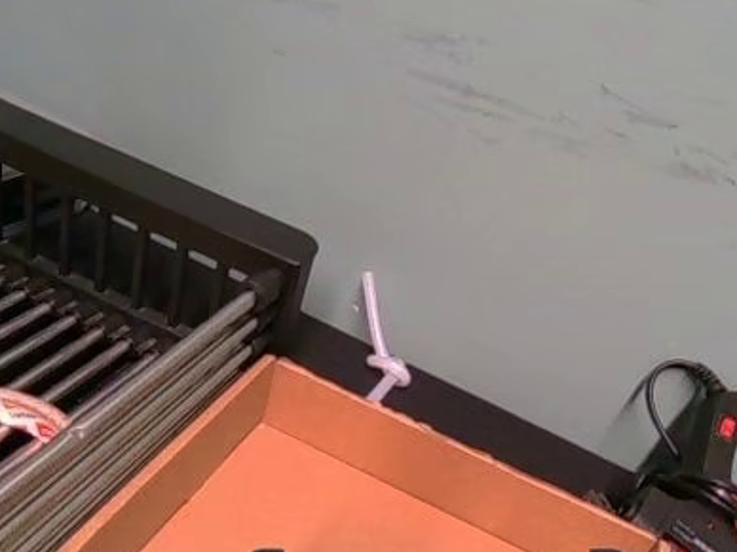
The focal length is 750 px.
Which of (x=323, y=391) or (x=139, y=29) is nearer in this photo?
(x=323, y=391)

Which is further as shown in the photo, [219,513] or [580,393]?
[580,393]

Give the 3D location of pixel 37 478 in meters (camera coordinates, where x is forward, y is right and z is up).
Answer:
(0.220, -0.098, -0.060)

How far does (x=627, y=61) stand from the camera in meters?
0.352

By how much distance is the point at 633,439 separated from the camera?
0.415m

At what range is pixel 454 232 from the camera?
0.417 metres

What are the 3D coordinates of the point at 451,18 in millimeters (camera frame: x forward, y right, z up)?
(379, 41, 126)

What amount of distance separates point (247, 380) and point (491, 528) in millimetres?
132

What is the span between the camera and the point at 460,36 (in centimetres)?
38.0

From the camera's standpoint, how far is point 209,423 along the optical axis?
308 mm

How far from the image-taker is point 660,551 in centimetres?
30.3

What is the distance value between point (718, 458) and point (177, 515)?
25.3 centimetres

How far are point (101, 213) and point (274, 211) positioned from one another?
0.114 metres

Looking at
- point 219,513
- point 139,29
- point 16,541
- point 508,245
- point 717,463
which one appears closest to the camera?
point 16,541

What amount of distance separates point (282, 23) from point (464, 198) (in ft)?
0.442

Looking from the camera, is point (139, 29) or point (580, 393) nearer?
point (580, 393)

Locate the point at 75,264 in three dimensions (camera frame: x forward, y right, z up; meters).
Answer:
(0.405, -0.154, 0.005)

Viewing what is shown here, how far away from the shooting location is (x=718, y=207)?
35.6 centimetres

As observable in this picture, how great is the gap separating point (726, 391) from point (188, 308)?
27.8 centimetres

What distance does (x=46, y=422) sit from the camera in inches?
11.99

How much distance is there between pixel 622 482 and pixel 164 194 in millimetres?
283

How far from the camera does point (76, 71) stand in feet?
1.590

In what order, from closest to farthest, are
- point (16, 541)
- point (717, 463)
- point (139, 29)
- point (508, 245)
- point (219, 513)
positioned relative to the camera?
point (16, 541)
point (219, 513)
point (717, 463)
point (508, 245)
point (139, 29)
